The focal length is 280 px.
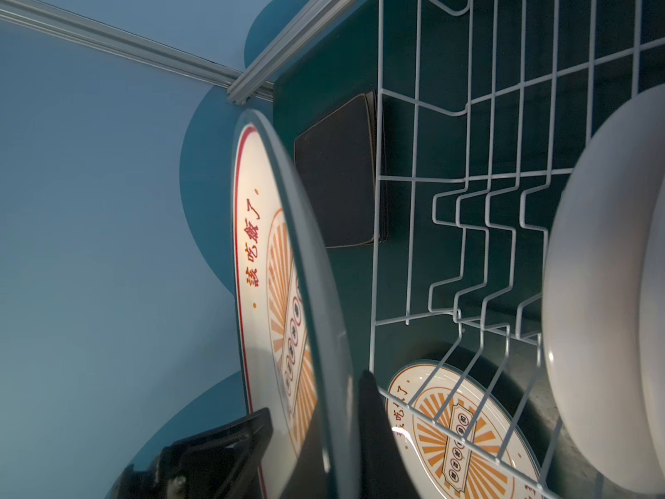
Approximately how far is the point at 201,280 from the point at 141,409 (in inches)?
10.70

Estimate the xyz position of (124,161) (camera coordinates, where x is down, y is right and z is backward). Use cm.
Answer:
(-17.1, -42.7, -57.6)

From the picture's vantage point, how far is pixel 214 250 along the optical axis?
2.283ft

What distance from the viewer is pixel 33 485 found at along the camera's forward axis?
54.6cm

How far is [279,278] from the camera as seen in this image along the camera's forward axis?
0.508ft

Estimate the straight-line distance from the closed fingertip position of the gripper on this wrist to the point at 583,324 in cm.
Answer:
10.0

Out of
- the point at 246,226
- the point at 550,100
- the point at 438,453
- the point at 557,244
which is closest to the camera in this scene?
the point at 557,244

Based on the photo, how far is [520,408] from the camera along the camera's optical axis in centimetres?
23.5

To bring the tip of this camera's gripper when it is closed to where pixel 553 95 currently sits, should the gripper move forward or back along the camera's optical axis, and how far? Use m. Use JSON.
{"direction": "forward", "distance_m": 0.133}

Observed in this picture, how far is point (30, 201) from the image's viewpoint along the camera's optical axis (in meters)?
0.504

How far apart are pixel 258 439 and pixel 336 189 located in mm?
331

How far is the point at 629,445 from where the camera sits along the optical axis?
11.2 cm

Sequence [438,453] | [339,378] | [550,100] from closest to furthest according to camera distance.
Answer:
[339,378]
[550,100]
[438,453]

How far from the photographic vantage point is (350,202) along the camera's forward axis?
0.417m

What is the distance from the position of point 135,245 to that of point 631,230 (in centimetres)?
72.5

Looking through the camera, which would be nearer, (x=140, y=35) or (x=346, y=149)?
(x=346, y=149)

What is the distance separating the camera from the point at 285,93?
0.632 metres

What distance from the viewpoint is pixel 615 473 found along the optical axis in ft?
0.414

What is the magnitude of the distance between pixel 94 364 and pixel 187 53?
2.072 ft

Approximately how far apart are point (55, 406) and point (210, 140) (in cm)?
57.1

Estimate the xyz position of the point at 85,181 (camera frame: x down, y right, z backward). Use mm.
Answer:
(-124, -473, -544)

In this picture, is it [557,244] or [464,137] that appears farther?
[464,137]

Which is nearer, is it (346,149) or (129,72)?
(346,149)

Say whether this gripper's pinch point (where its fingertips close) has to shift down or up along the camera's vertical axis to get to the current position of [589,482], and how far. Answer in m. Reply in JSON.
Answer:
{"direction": "down", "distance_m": 0.151}

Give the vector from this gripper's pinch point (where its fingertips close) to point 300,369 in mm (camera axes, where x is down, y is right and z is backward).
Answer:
(12, -18, -45)

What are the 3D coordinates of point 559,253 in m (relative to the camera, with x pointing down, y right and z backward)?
(0.001, 0.097, -0.116)

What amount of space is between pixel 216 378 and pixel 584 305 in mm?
779
